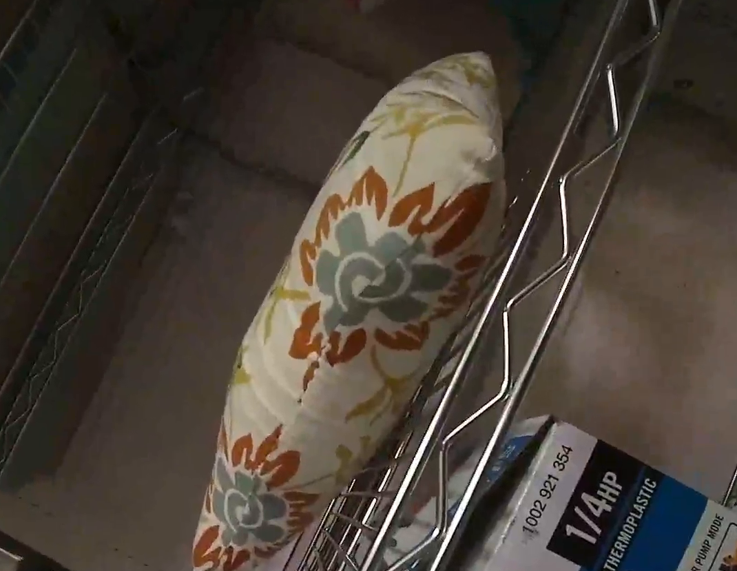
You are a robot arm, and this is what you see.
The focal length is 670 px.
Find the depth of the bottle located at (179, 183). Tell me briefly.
This image doesn't seem to have a bottle in it.
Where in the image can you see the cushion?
(359, 322)
